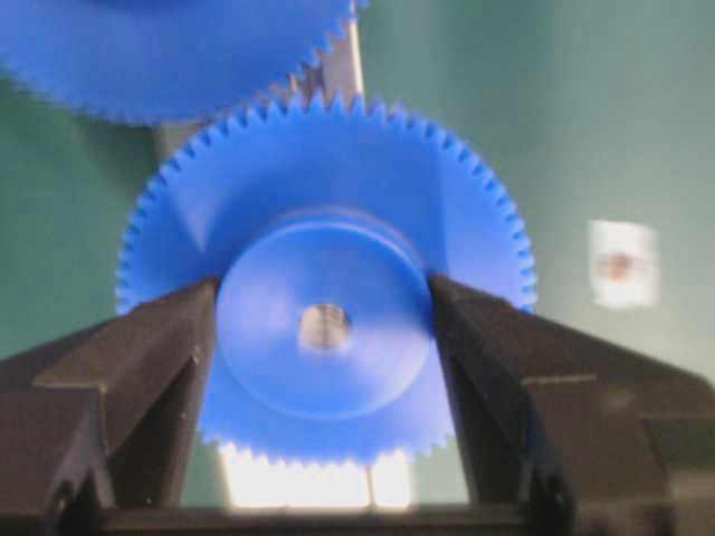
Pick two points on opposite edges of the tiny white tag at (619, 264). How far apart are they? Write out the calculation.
Real size: about 2.3 cm
Edges: (590, 264), (658, 264)
Size in pixels = 658 - 590 = 68 px
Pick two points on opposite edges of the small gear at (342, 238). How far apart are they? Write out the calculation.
Real size: about 9.1 cm
Edges: (219, 442), (418, 116)
Size in pixels = sqrt((418 - 219)^2 + (442 - 116)^2) = 382 px
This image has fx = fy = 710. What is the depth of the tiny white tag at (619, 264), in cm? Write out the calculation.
Depth = focal length * real size / size in pixels = 710 * 2.3 / 68 = 24.0 cm
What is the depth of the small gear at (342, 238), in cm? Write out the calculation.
Depth = focal length * real size / size in pixels = 710 * 9.1 / 382 = 16.9 cm
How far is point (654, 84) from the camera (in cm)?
21.6
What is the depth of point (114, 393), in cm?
10.0
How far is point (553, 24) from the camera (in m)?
0.21
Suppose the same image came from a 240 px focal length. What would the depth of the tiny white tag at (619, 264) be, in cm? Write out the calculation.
Depth = focal length * real size / size in pixels = 240 * 2.3 / 68 = 8.1 cm
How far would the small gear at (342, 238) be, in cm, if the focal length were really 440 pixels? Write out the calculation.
Depth = focal length * real size / size in pixels = 440 * 9.1 / 382 = 10.5 cm
